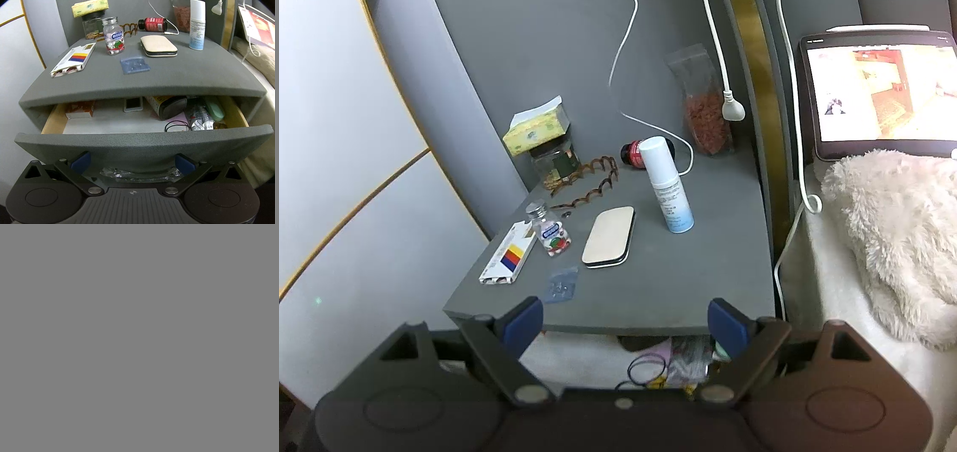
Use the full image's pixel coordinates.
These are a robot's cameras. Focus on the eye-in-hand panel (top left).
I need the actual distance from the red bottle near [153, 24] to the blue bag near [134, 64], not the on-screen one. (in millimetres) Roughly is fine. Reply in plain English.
Straight-line distance, the red bottle near [153, 24] to the blue bag near [134, 64]: 273 mm.
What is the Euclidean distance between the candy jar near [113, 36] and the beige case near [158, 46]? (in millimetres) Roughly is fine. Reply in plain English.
distance from the candy jar near [113, 36] to the beige case near [158, 46] is roughly 87 mm
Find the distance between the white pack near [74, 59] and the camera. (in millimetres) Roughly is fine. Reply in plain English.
The white pack near [74, 59] has a depth from the camera of 211 mm.
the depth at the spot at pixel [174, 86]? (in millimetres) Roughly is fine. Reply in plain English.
The camera sees the spot at pixel [174, 86] at a depth of 154 mm.
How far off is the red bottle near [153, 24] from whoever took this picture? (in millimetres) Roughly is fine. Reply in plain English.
From where the picture was taken, the red bottle near [153, 24] is about 322 mm away.
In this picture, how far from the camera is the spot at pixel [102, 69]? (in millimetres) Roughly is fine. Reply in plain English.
From where the picture was taken, the spot at pixel [102, 69] is about 194 mm away.
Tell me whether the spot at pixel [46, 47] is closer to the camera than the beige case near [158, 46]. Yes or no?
no
